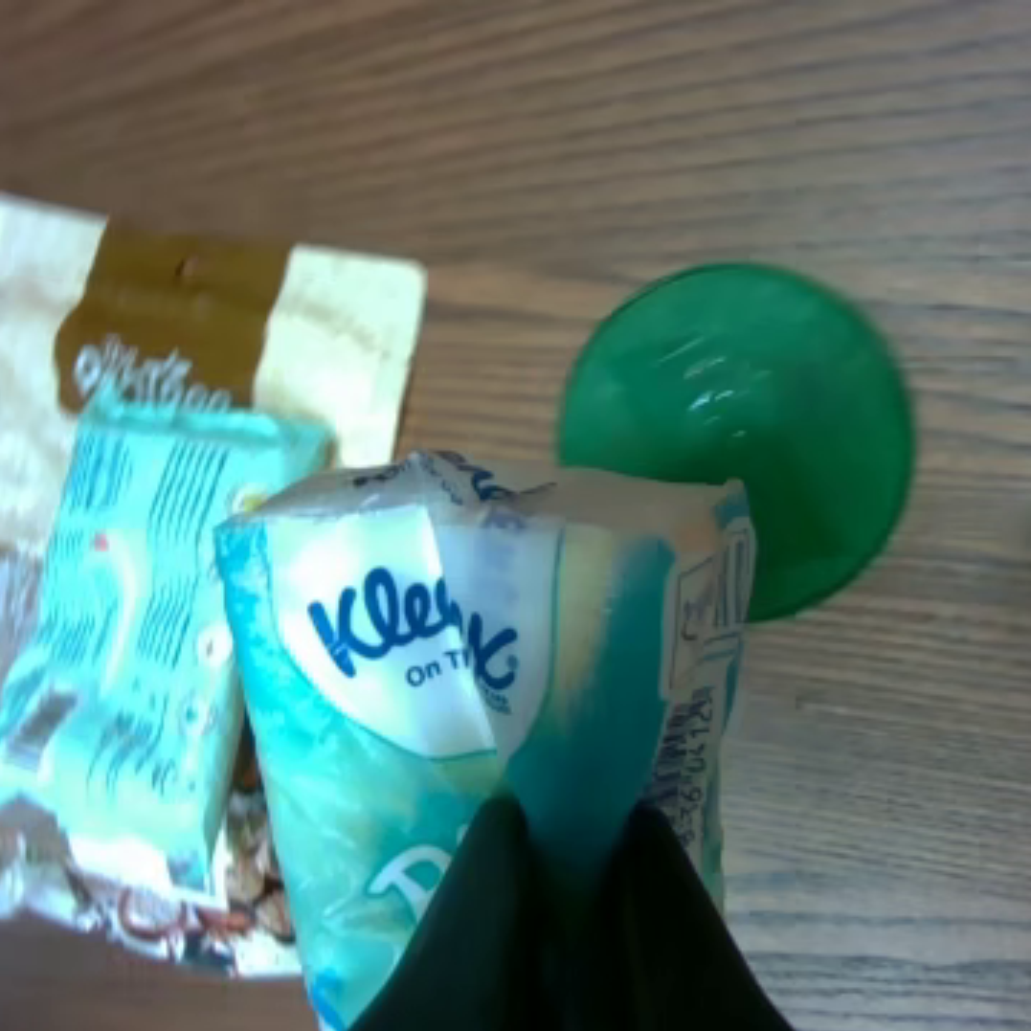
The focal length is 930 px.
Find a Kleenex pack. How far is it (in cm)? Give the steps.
Location: (486, 607)
Edge pixels: (466, 461), (556, 886)
Size in pixels = √((556 - 466)² + (886 - 461)²) = 434 px
Physical size ≈ 4.3 cm
Distance from the camera = focal length · physical size / size in pixels = 930 · 4.3 / 434 = 9.2 cm
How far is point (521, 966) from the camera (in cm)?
7.3
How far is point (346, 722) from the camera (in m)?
0.09
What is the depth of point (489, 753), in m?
0.09
